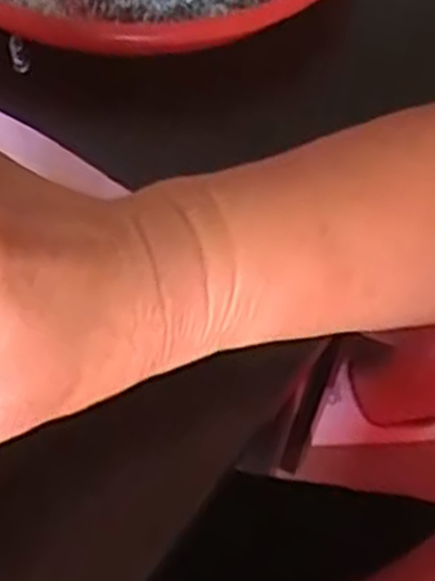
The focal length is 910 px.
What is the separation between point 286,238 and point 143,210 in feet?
0.14

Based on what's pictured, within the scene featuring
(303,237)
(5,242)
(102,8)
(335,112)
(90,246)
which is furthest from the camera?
(335,112)

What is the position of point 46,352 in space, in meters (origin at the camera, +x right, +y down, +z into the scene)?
(-0.042, 0.015, 0.225)

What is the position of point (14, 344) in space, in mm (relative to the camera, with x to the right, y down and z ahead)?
(-48, 13, 218)

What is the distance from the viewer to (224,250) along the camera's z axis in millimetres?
263

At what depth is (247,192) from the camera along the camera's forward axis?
276mm

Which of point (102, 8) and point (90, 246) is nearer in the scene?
point (90, 246)

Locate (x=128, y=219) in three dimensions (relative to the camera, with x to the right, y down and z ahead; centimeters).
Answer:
(-2.5, -2.0, 25.8)

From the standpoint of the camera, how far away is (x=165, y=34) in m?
0.38

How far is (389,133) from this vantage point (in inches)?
11.77

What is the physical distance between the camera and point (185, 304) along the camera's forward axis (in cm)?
25.4

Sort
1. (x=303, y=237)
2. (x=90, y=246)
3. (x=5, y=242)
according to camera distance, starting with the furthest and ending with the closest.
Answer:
(x=303, y=237) → (x=90, y=246) → (x=5, y=242)

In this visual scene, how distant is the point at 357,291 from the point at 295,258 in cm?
3.0

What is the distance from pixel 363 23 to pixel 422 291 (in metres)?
0.27

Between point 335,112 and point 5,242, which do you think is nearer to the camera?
point 5,242

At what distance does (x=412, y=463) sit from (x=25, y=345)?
3.138 feet

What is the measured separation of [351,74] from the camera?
0.56 metres

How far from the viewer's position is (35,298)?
0.22m

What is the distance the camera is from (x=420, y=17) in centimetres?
50.9

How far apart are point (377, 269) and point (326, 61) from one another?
0.973 ft

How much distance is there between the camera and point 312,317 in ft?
0.94

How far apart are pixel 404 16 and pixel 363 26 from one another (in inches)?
0.98
